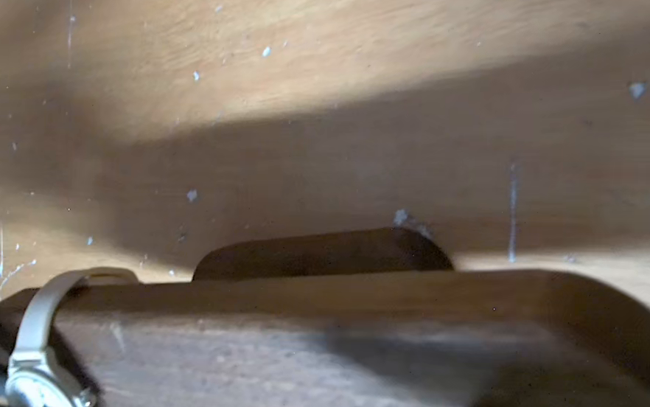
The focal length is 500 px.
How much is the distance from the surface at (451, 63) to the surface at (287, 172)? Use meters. 0.082 m
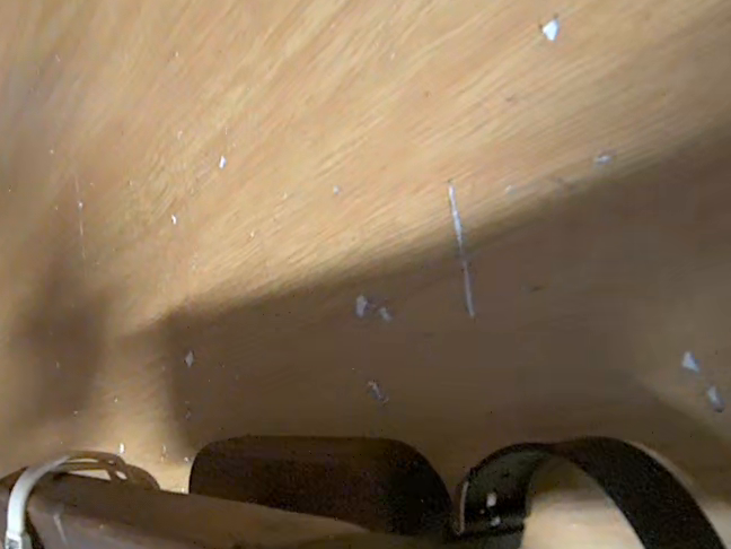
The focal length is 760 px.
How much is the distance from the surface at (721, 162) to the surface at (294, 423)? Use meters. 0.150 m
